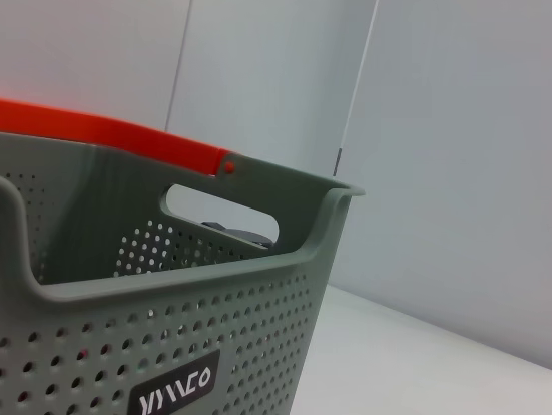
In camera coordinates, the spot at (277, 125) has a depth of 0.76 m.
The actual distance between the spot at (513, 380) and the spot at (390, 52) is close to 0.47 m.
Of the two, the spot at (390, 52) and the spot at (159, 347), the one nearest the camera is the spot at (159, 347).
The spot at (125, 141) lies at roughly 0.50 m from the camera.
